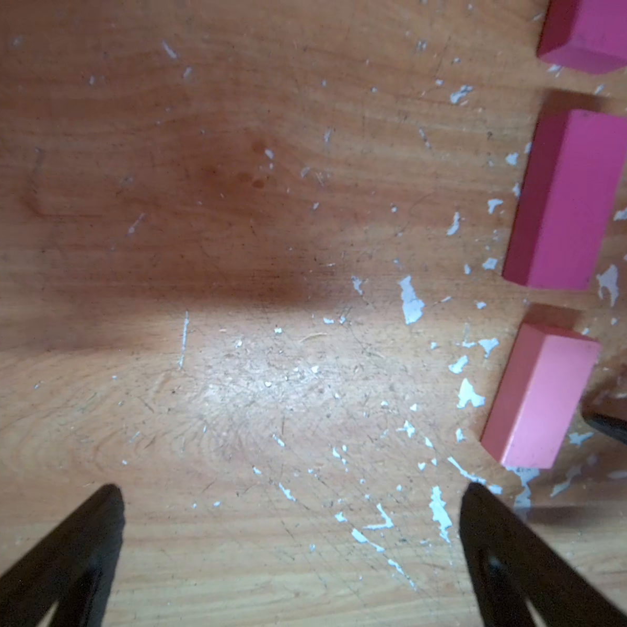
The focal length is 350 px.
What lateral offset separates the light pink block near (552, 360) from the gripper's fingertips? (Unit: centimeters) Leave out the unit. Use signs: + is left. -11.0
Which way should the end effector shift to line up with the magenta block near (580, 140), left or right? right
How far is the light pink block near (552, 360) in front of your fingers, counting only the direction they point? (Unit: centimeters) Leave out the unit. 5.9
If I'm looking through this camera, how far away is the magenta block near (580, 140)? (Unit: centimeters) Leave out the unit. 12.2
